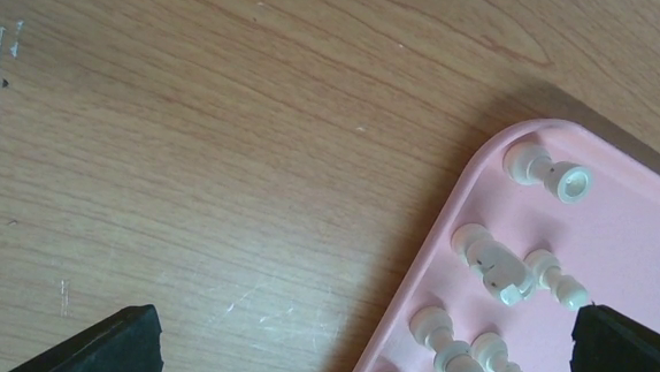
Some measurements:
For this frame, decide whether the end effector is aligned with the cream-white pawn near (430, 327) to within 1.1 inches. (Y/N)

N

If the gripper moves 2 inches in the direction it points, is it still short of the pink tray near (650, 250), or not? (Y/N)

Y

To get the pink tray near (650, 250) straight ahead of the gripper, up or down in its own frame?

down

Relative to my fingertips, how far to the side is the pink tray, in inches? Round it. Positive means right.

5

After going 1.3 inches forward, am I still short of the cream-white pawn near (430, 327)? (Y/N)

Y

